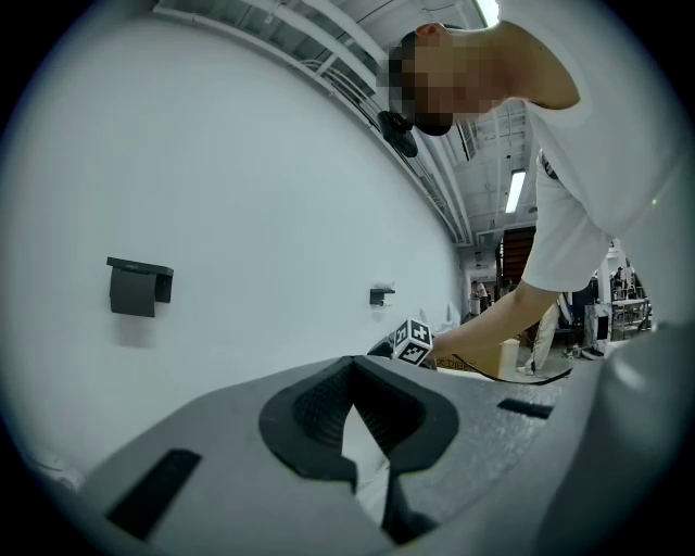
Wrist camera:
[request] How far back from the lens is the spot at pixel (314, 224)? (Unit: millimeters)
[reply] 773
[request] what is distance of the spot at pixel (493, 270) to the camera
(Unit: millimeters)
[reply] 4362
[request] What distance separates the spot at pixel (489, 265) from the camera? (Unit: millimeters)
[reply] 4512
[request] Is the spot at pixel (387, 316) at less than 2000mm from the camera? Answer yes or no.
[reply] Yes
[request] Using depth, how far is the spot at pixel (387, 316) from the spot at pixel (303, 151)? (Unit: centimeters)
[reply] 119.7
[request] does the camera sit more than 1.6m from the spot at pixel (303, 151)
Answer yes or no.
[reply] No
